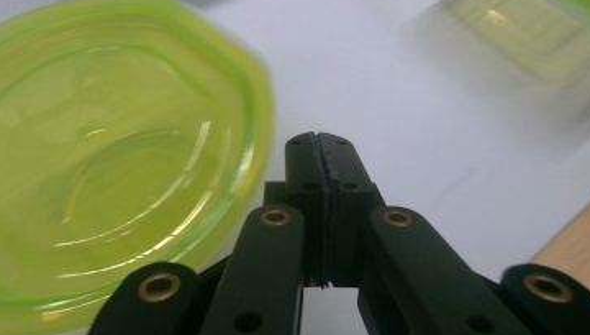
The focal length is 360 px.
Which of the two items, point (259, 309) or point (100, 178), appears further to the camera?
point (100, 178)

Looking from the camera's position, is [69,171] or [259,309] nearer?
[259,309]

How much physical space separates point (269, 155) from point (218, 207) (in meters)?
0.035

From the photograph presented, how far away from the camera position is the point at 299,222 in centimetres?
7.8

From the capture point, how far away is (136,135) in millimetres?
170

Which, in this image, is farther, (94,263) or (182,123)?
(182,123)

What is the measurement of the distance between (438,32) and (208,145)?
5.96 inches

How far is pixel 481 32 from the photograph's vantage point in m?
0.216

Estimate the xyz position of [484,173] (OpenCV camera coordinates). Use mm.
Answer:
(92, 3, 173)

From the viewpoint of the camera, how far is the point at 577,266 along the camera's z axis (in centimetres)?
15.9

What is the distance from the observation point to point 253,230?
0.246ft

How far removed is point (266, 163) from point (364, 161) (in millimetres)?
47

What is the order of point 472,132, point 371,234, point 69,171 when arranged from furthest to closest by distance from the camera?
point 472,132
point 69,171
point 371,234

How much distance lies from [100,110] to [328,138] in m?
0.118

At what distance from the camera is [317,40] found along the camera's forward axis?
204 mm

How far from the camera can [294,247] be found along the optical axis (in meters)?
0.070

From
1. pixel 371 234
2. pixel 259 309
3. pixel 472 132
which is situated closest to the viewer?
pixel 259 309

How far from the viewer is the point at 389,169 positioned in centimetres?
17.0

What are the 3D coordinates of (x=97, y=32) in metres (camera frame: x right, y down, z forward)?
(-0.106, -0.073, 0.190)

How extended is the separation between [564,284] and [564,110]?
17.4 centimetres

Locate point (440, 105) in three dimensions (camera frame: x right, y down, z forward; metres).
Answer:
(0.077, -0.033, 0.189)

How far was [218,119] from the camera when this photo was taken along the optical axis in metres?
0.175

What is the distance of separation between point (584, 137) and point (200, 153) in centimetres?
19.8
